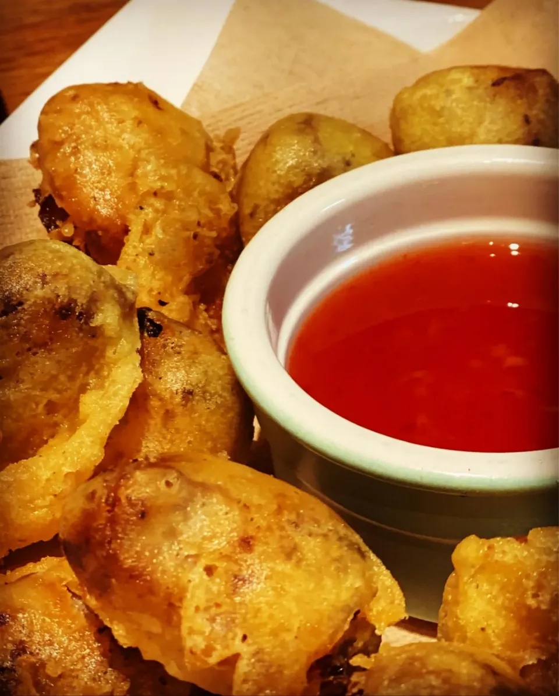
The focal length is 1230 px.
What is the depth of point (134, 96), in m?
0.210
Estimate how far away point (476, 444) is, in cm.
17.9
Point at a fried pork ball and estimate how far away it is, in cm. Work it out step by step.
Location: (138, 189)
Edges: (60, 91), (219, 317)
Apparent span = sqrt((219 - 60)^2 + (317 - 91)^2) = 276 px
Real span: about 4.6 cm
Depth = focal length * real span / apparent span = 1230 * 4.6 / 276 = 20.5 cm
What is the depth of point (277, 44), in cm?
26.6
